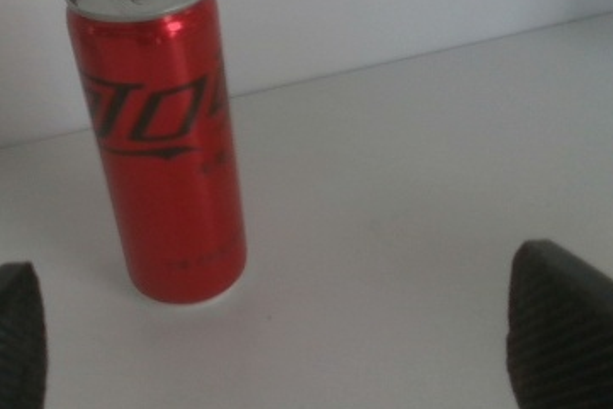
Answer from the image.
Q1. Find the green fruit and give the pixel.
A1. I don't see a green fruit.

Q2. Find a can and give the pixel.
A2. column 155, row 128

